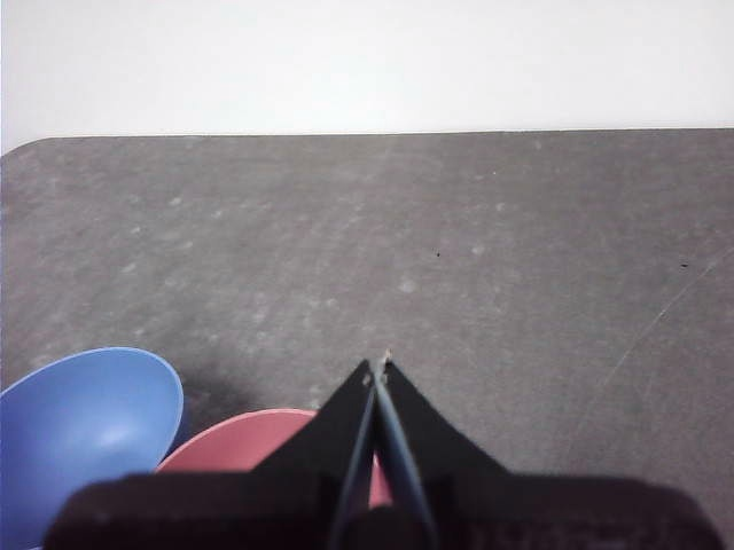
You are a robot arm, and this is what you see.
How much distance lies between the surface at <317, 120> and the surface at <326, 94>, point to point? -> 0.046 m
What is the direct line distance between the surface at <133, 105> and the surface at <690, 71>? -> 0.825 m
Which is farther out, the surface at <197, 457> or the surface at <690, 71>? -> the surface at <690, 71>
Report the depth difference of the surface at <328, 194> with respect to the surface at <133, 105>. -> -0.202 m
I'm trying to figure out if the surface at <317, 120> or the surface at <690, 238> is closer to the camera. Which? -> the surface at <690, 238>
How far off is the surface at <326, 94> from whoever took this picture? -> 0.775 m
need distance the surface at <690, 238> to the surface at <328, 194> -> 0.406 m
